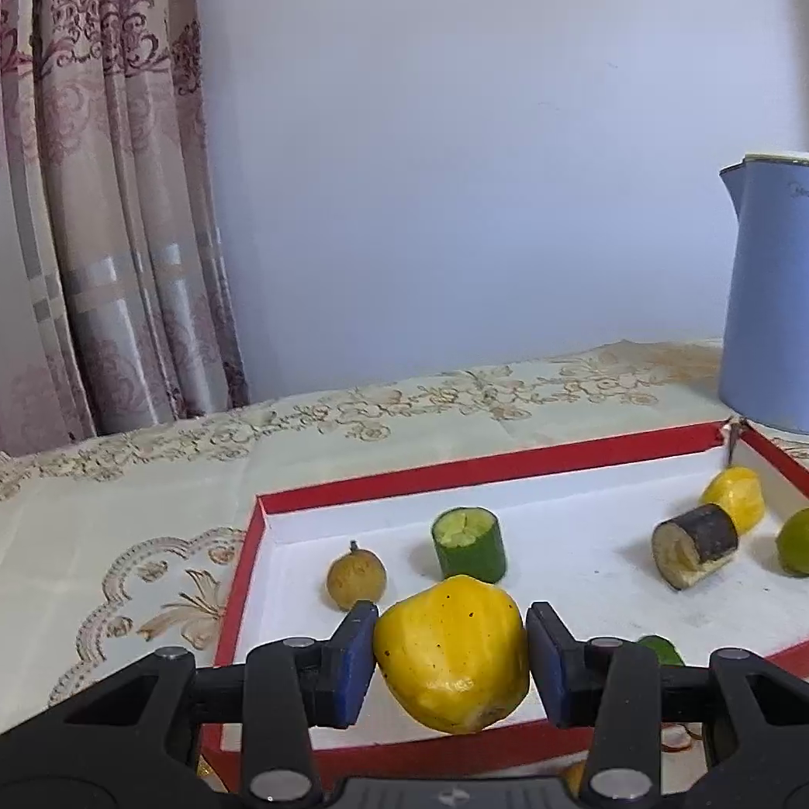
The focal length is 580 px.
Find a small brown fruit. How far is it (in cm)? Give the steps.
Pixel: (355, 577)
Edges: (336, 604), (376, 556)
Span in the image = sqrt((376 - 336)**2 + (604 - 556)**2) = 62 px
Real span ~ 3.1 cm
Distance from the camera = focal length * real span / span in the image = 580 * 3.1 / 62 = 29.0 cm
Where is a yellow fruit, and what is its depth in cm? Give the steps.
Pixel: (450, 647)
Edges: (390, 689), (522, 626)
Span in the image = sqrt((522 - 390)**2 + (689 - 626)**2) = 146 px
Real span ~ 3.6 cm
Distance from the camera = focal length * real span / span in the image = 580 * 3.6 / 146 = 14.3 cm
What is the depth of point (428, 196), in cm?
104.9
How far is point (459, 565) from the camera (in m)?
0.283
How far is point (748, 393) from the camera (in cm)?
45.5
